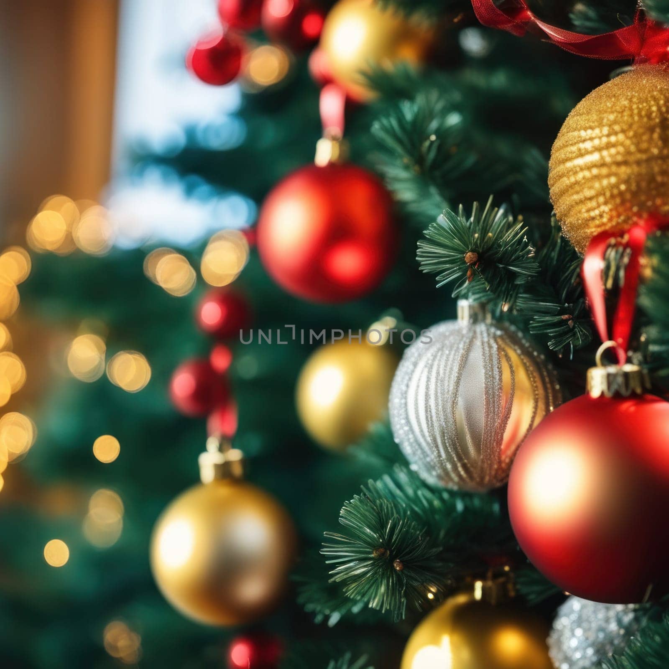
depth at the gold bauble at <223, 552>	0.495 meters.
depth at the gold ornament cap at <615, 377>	0.349 meters.
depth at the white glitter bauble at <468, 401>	0.397 meters.
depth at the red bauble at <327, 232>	0.484 meters.
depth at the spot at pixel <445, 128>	0.433 meters.
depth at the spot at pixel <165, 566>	0.504 meters.
